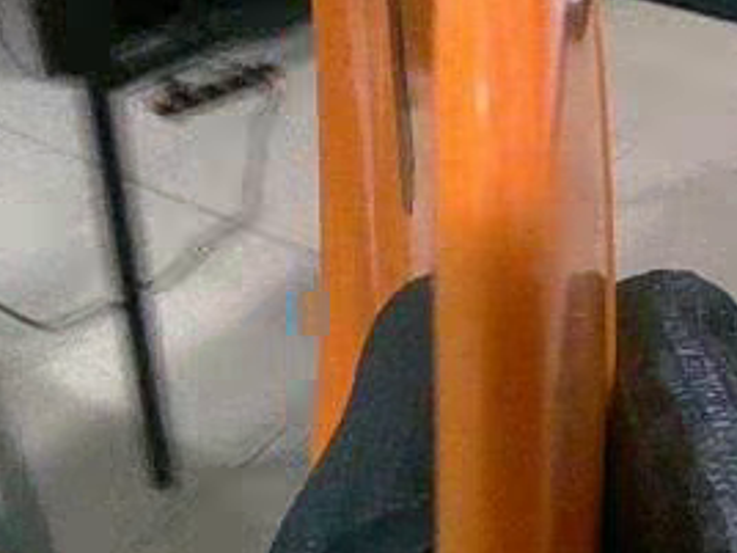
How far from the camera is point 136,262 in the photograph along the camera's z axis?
3.205 ft

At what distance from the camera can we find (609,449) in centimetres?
7.0

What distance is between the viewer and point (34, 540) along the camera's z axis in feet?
3.445

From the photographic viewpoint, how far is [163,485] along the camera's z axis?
3.684ft

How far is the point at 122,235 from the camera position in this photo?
3.143 ft

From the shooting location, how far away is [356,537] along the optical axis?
0.210ft

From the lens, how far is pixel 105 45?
88.2cm
